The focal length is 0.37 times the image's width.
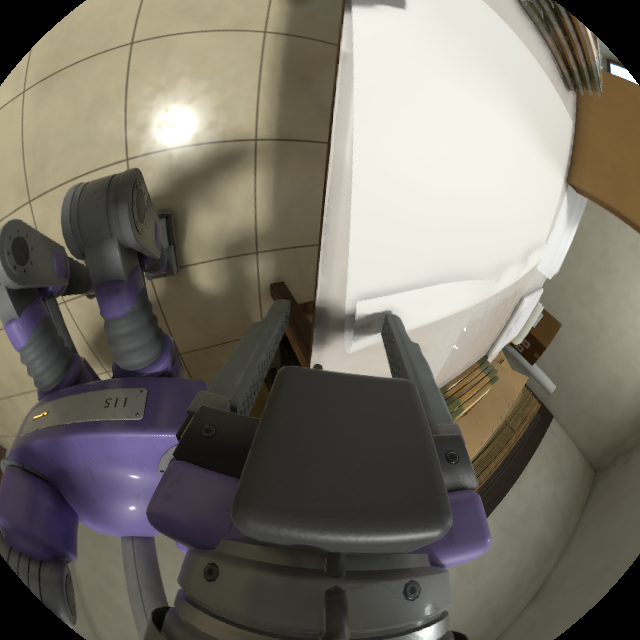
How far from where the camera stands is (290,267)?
30.12 inches

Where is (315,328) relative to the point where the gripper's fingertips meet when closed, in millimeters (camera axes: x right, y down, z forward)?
(-15, 8, 5)

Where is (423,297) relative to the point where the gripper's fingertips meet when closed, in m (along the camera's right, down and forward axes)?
(0.071, -0.016, 0.011)

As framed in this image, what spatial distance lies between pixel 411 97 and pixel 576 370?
338.6 centimetres

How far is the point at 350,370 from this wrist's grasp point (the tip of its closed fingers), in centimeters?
7.5

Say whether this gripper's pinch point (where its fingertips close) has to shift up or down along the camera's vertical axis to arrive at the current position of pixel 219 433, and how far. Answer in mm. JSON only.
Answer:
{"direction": "down", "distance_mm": 32}

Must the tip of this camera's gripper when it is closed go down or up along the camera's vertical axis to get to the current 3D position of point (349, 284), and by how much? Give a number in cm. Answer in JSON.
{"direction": "up", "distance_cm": 2.1}

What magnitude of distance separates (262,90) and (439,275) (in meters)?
0.611

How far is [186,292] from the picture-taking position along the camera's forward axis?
0.644 m

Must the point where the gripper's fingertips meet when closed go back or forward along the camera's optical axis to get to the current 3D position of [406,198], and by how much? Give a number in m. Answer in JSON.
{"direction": "back", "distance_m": 0.041}

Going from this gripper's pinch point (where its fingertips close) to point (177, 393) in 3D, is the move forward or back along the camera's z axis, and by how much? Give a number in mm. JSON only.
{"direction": "forward", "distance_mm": 72}

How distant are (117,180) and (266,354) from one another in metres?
0.252

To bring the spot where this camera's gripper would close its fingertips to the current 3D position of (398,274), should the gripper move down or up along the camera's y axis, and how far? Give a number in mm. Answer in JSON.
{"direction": "up", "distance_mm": 32}

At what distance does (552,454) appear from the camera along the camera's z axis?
4.862 ft

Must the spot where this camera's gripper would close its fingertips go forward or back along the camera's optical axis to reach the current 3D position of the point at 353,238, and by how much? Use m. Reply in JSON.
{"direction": "back", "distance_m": 0.037}

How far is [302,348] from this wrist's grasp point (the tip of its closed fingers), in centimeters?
43.5

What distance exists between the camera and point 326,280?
0.481ft

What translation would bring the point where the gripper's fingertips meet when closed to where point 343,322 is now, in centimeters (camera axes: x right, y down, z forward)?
(0.5, 0.4, 0.7)

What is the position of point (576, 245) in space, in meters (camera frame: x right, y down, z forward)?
(2.740, -0.796, 1.389)

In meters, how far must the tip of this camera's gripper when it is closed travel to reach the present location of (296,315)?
0.488
